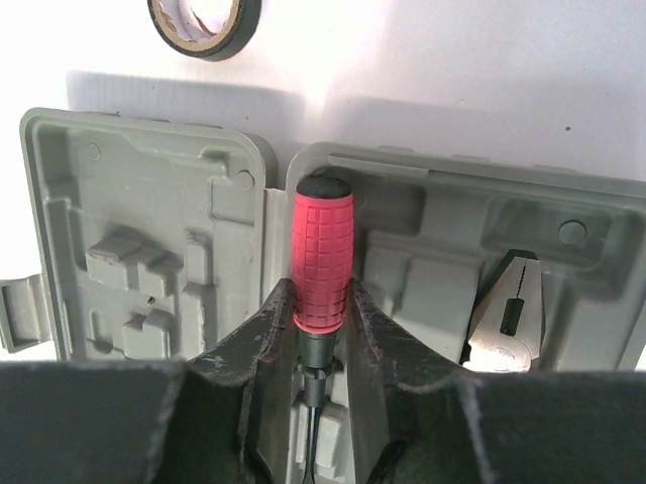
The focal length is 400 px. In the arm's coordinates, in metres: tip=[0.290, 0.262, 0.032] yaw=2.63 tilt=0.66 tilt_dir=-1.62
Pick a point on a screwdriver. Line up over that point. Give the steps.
Screwdriver: at (324, 211)
Spot straight below the gripper: (321, 286)
Error right in the picture ≈ 0.006 m
Error up in the picture ≈ 0.033 m
Picture right, in the arm's axes = (cos(yaw), sin(yaw)) = (cos(2.63), sin(2.63)) = (-0.872, 0.490)
Picture up, in the arm's axes = (-sin(yaw), cos(yaw)) = (-0.490, -0.872)
Move = error right × picture right + error up × picture up = 0.006 × (-0.872, 0.490) + 0.033 × (-0.490, -0.872) = (-0.021, -0.026) m
New position = tip + move = (0.290, 0.262) + (-0.021, -0.026) = (0.269, 0.236) m
Length of the move = √((-0.021)² + (-0.026)²) = 0.033 m
Lined up before moving (within 0.02 m)? 0.033 ≥ 0.02, so no
